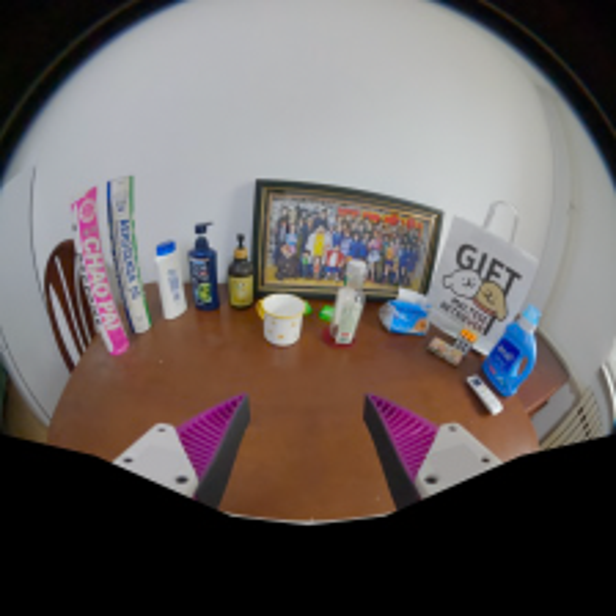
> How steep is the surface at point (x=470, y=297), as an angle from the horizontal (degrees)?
87
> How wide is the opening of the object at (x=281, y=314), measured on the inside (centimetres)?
8.7
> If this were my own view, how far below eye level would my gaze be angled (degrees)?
33
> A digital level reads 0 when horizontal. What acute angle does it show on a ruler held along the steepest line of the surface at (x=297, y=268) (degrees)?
81
